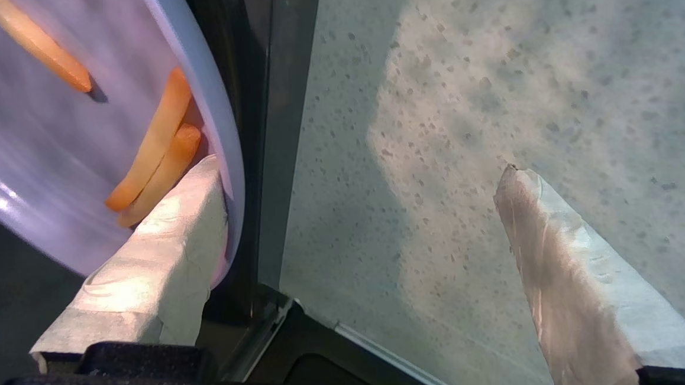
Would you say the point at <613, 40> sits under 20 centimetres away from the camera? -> yes
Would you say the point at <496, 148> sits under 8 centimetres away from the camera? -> no
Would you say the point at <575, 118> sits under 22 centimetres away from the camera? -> yes
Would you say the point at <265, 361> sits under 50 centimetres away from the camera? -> yes
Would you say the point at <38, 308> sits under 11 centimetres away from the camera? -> no
